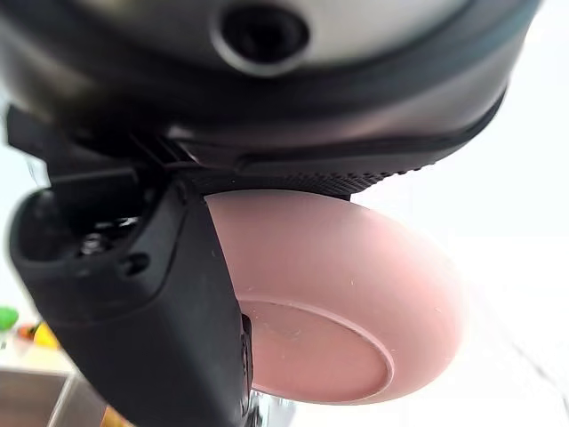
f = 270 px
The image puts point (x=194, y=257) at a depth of 6.1 cm.
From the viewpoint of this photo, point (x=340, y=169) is 6.4 cm away.
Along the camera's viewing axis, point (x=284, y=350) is 14.0 cm out.
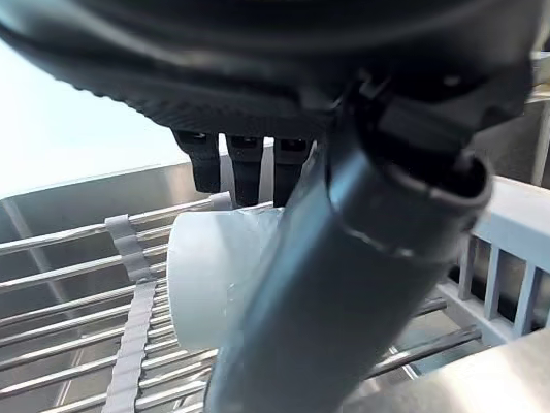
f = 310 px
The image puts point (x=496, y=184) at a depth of 21.5 cm.
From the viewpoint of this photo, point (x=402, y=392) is 9.9 cm away.
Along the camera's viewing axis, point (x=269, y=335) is 7.7 cm out.
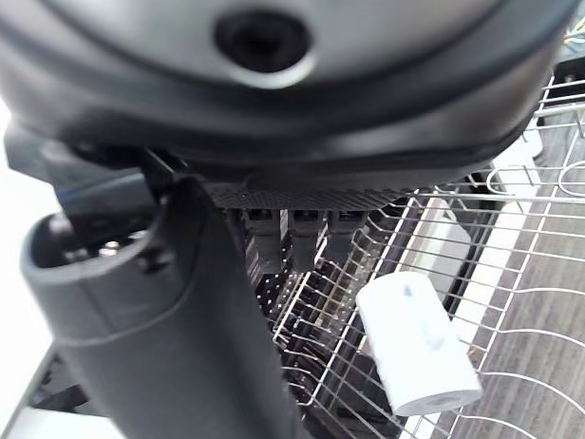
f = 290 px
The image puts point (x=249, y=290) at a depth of 6.8 cm.
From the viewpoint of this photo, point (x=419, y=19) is 4.2 cm away.
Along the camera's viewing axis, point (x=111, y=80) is 4.5 cm out.
